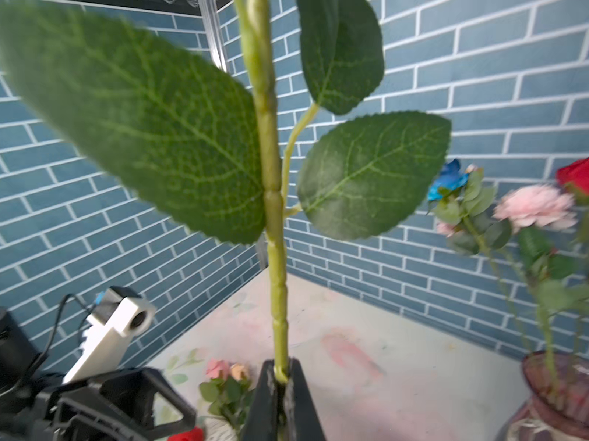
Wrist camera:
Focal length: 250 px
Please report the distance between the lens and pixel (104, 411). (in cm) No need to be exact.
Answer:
18cm
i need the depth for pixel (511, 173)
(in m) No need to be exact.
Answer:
0.49m
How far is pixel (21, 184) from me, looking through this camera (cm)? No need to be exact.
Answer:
48cm
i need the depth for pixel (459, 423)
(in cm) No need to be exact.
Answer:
48cm
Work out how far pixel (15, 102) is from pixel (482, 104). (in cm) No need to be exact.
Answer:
88cm
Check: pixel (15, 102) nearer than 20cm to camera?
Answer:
Nope
